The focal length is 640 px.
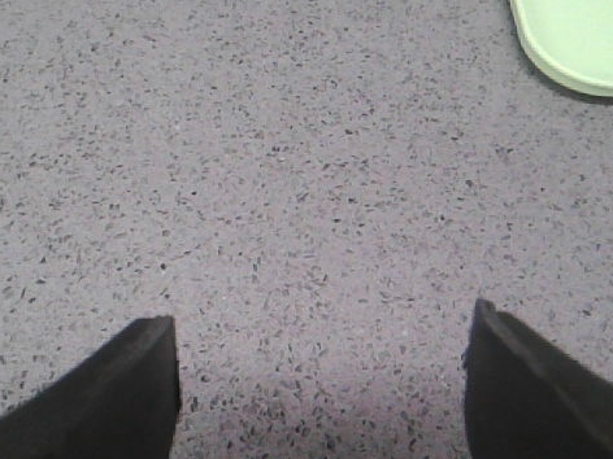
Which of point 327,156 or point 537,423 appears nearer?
point 537,423

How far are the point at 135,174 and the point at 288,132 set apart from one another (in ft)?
0.206

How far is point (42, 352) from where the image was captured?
211 millimetres

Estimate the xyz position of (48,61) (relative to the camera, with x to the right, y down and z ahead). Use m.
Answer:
(-0.109, -0.072, 0.273)

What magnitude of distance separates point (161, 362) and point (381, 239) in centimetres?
14.1

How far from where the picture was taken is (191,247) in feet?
0.760

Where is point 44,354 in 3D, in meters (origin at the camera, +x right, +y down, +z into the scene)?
(-0.084, 0.040, 0.210)

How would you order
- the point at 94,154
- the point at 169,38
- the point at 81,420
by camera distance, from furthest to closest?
the point at 169,38
the point at 94,154
the point at 81,420

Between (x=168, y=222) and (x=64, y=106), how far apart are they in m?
0.071

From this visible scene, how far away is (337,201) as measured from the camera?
24.5 cm

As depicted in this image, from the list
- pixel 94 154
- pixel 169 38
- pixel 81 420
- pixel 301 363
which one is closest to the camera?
pixel 81 420

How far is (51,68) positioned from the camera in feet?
0.889

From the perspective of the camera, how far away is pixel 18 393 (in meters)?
0.204

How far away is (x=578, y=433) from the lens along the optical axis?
79 millimetres

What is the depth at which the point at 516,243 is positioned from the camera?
24.0cm

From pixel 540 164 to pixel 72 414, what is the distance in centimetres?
22.4

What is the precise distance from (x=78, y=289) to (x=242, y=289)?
55mm

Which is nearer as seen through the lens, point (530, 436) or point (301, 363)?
point (530, 436)

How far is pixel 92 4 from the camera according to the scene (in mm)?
292

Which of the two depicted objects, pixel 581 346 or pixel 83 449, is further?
pixel 581 346

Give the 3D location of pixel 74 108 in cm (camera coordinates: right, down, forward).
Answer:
(-9.4, -4.9, 26.1)

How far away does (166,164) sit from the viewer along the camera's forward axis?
25.0 centimetres
